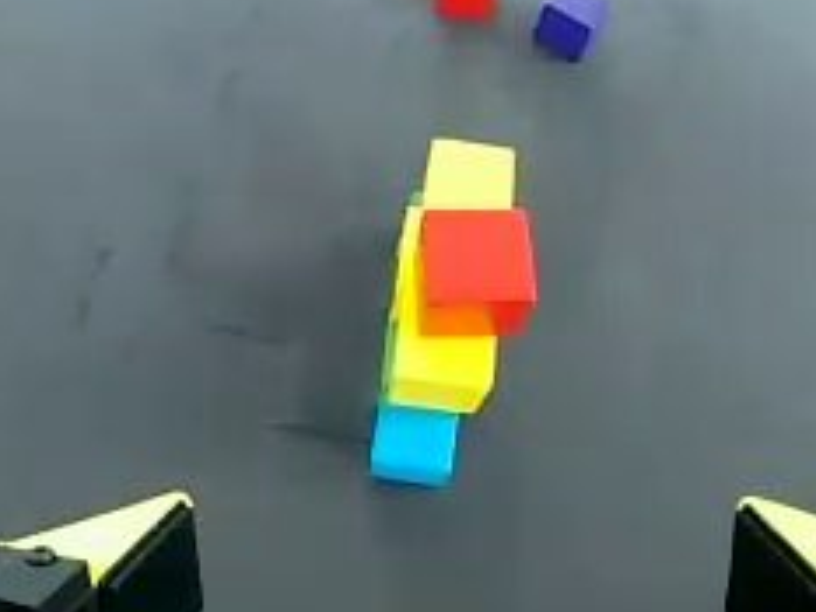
The purple cube at x=572, y=15 from the yellow cube at x=471, y=173, distance?
1. 17.5 cm 2. 46.8 cm 3. 28.6 cm
1. 17.5 cm
7 cm: is the solid red cube at x=478, y=257 wider than that?
1. Yes 2. No
2. No
Which object has the greater depth, the yellow cube at x=471, y=173 or the purple cube at x=572, y=15?
1. the purple cube 2. the yellow cube
1. the purple cube
please estimate depth for the solid red cube at x=478, y=257
1. 12.0 cm 2. 68.0 cm 3. 21.4 cm 4. 38.1 cm
3. 21.4 cm
